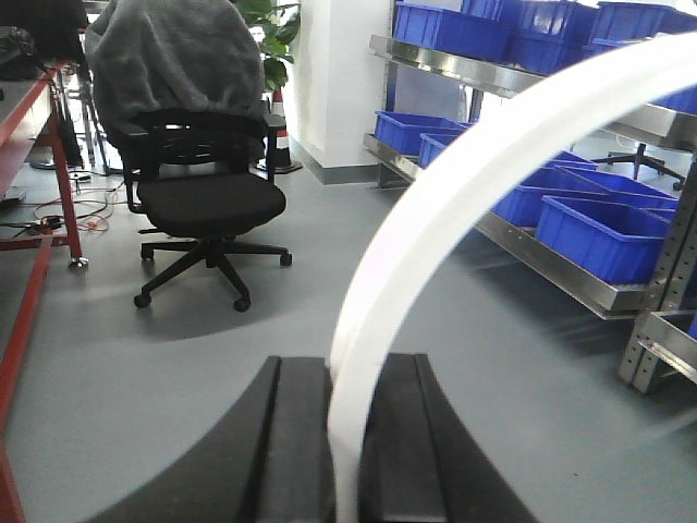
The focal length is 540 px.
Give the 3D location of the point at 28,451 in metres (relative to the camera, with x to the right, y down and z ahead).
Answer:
(-0.815, 0.566, 1.404)

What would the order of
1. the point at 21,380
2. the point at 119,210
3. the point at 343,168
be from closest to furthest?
the point at 21,380 < the point at 119,210 < the point at 343,168

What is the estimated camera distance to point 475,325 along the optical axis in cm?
203.6

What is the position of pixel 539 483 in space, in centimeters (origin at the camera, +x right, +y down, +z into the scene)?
(52.6, 64.8, 141.1)

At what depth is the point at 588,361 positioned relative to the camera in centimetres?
188.2

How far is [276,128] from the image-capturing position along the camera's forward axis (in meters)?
1.98

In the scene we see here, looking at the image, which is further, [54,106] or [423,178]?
[54,106]

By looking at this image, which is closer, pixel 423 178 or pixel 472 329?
pixel 423 178

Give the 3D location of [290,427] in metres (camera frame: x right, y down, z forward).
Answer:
(-0.008, 0.030, 0.084)

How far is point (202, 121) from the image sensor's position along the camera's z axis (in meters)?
2.14

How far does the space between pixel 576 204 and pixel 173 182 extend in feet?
4.90

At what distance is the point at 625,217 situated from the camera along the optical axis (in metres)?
2.00

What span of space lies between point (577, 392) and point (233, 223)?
1270mm

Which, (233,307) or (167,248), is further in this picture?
(167,248)

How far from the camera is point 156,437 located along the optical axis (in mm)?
1471

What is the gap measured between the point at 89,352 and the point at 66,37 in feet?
4.37

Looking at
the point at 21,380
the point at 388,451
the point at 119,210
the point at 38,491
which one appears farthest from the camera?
the point at 119,210

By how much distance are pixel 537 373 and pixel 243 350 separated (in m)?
1.00

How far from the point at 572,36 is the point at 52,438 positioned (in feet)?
7.82

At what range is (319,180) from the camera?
3.29m

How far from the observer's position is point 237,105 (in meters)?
2.15

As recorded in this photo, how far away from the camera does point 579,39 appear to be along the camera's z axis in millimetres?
2302

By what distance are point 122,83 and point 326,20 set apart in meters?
1.30
